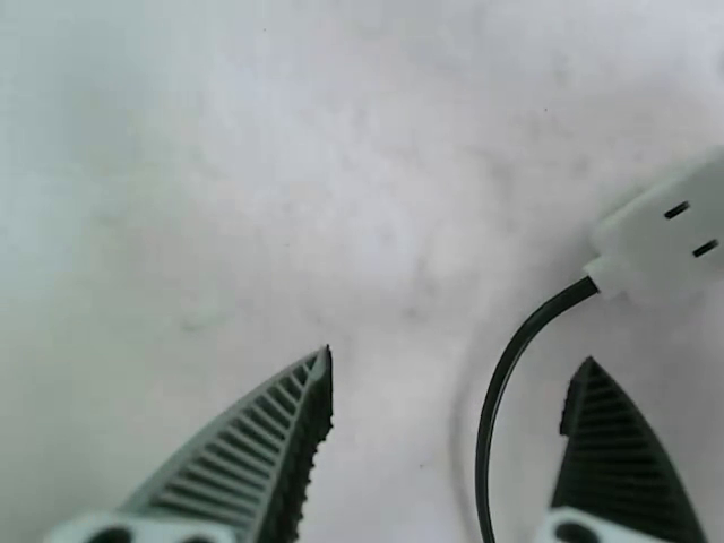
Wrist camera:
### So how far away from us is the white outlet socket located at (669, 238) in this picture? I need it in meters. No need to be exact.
approximately 0.14 m

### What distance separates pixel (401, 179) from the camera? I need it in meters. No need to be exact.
approximately 0.15 m

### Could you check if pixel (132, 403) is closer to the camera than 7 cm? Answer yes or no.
no

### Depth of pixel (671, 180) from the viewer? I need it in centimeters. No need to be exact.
approximately 14 cm

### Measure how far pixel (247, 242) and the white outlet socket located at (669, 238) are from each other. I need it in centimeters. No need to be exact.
approximately 12 cm

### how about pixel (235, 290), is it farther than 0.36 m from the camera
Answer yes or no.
no

